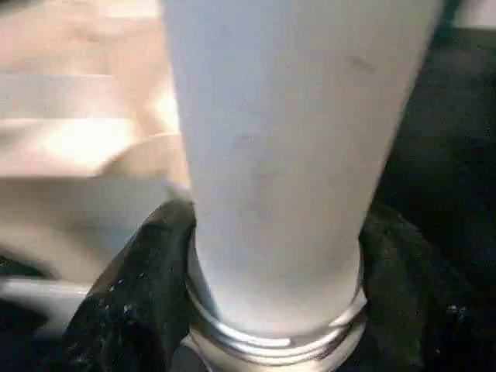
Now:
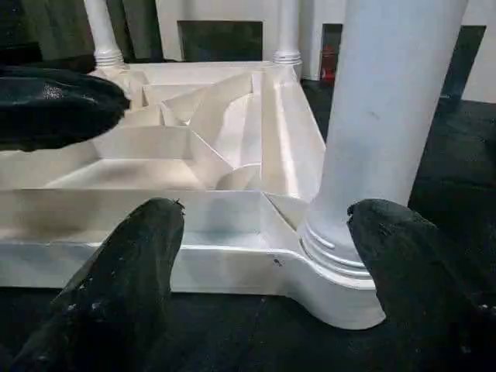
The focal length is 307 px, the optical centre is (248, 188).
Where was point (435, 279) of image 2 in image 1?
on the gripper
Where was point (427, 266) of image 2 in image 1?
on the gripper
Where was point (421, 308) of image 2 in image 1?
on the gripper
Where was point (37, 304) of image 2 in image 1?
out of view
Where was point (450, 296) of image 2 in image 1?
on the gripper
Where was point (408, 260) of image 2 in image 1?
on the gripper
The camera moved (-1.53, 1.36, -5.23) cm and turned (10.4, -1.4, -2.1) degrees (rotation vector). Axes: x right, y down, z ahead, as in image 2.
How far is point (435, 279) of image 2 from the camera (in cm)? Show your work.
Same point in image 1: it moves with the camera, so can't triangulate
Depth ≈ 7.4 cm
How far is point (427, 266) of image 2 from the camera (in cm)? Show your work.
Same point in image 1: it moves with the camera, so can't triangulate
Depth ≈ 7.7 cm
